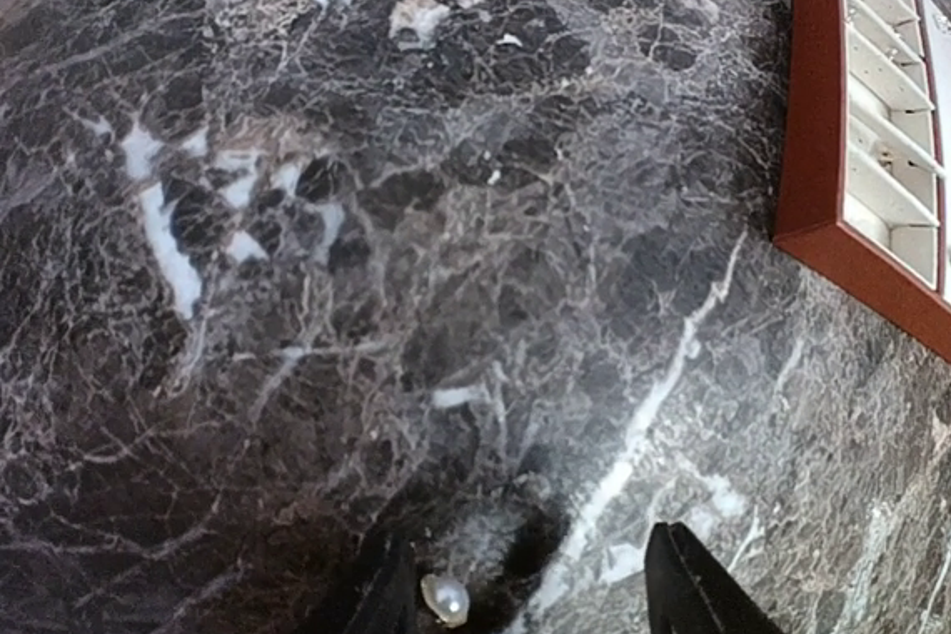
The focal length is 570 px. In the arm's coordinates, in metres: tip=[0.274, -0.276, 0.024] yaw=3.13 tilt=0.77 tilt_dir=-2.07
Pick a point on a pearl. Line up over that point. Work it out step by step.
Pearl: pixel (446, 598)
Where the gripper would land: (505, 538)
Error right in the picture ≈ -0.013 m
Error up in the picture ≈ -0.011 m
Picture right, in the arm's axes = (cos(yaw), sin(yaw)) = (cos(3.13), sin(3.13)) = (-1.000, 0.012)
Picture up, in the arm's axes = (-sin(yaw), cos(yaw)) = (-0.012, -1.000)
Move = error right × picture right + error up × picture up = -0.013 × (-1.000, 0.012) + (-0.011) × (-0.012, -1.000) = (0.013, 0.011) m
Goal = tip + move = (0.274, -0.276) + (0.013, 0.011) = (0.287, -0.265) m
Distance to move = √(0.013² + 0.011²) = 0.017 m
Already lined up (within 0.02 m)? 0.017 < 0.02, so yes
